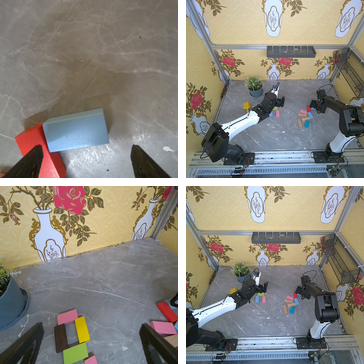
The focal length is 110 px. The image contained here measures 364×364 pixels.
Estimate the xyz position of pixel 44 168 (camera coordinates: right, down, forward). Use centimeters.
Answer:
(-4.7, 7.7, 10.9)

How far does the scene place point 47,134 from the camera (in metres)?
0.10

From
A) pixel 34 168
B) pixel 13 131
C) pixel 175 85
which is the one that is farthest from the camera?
pixel 13 131

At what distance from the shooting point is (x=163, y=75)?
0.341ft

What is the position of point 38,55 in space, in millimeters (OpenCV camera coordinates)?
(-54, -34, 112)

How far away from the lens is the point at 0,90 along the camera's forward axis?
120 millimetres

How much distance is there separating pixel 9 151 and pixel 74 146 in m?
0.09

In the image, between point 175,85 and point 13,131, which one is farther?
point 13,131

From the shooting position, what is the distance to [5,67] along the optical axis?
0.12m

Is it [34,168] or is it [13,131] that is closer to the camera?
[34,168]

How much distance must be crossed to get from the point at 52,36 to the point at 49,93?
0.06 metres

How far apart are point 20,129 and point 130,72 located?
5.40 inches

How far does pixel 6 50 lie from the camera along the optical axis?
11.4 cm

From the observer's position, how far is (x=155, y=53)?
0.336ft

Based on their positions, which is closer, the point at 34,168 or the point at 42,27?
the point at 34,168

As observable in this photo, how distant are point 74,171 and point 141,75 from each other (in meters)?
0.12

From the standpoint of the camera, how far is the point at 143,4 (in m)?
0.10

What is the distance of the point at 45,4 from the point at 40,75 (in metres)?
0.07

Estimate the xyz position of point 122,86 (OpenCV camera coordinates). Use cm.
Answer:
(3.3, -0.2, 10.8)

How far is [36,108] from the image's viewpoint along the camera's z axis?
119 mm

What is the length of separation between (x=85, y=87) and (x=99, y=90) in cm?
1.5

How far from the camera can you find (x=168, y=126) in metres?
0.11

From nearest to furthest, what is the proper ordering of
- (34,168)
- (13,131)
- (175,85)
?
(34,168), (175,85), (13,131)
